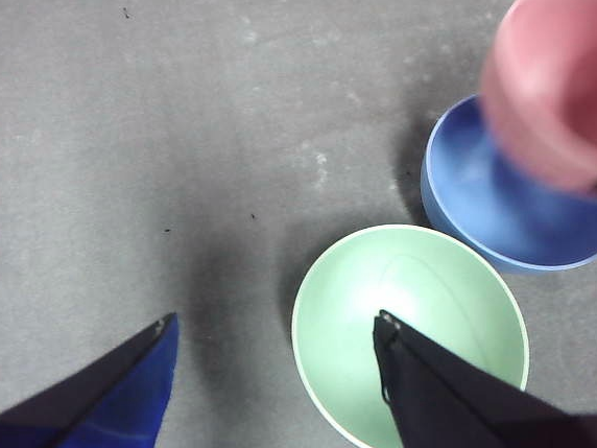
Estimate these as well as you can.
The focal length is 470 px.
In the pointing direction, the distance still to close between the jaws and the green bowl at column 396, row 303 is 214 mm.
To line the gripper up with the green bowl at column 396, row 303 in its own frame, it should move 93 mm right and 112 mm down.
